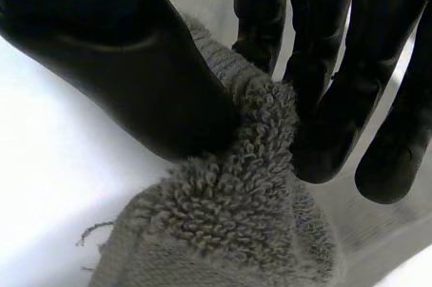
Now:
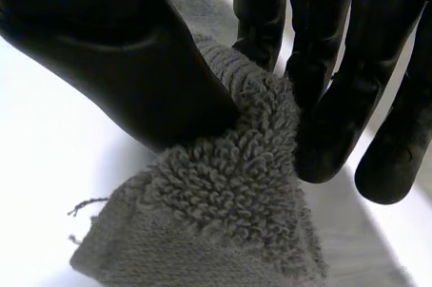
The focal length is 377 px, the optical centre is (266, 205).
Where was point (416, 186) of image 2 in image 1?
out of view
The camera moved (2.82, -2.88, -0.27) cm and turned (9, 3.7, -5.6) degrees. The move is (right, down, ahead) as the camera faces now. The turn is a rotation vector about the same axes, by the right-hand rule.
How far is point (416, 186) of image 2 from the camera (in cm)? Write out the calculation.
Match in image 1: out of view, so can't triangulate
Estimated depth ≈ 62.2 cm
